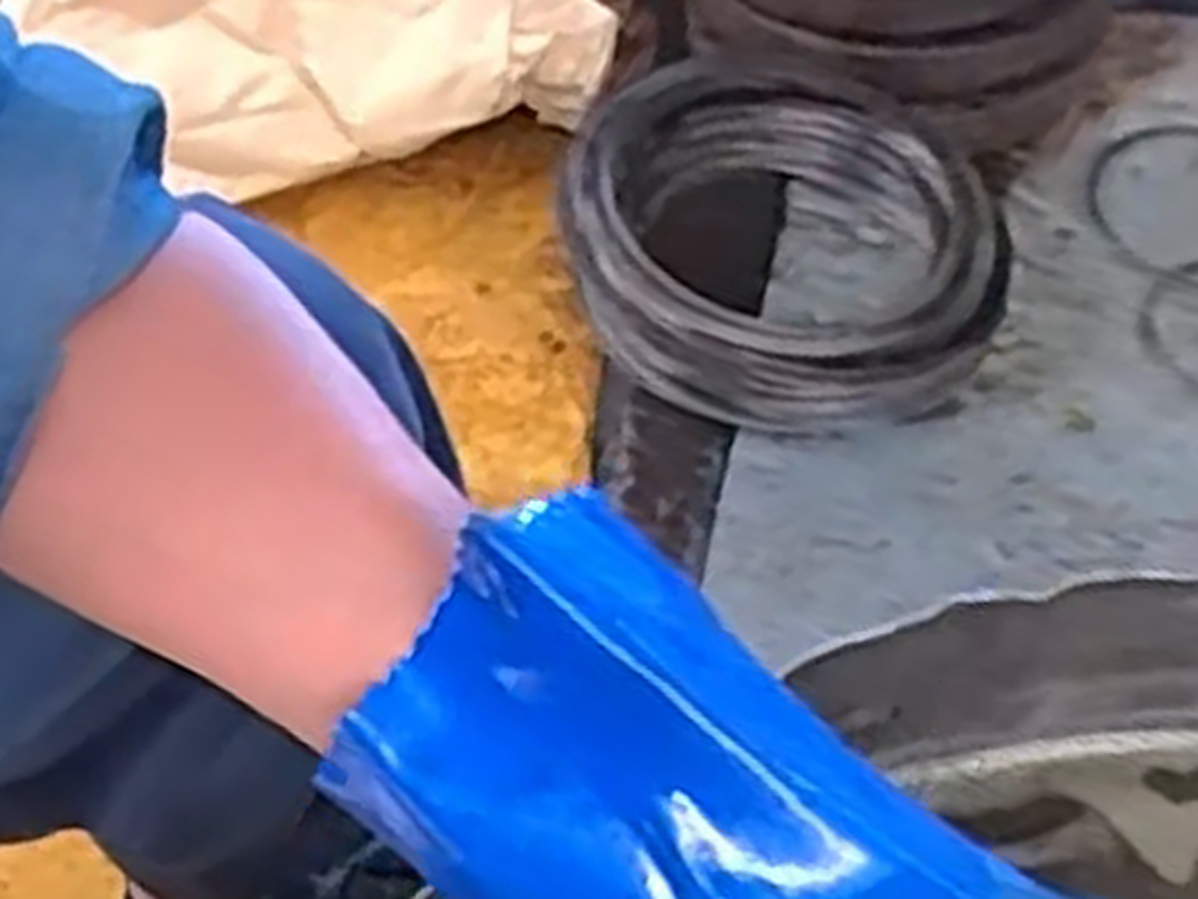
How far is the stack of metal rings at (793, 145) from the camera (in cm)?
95.3
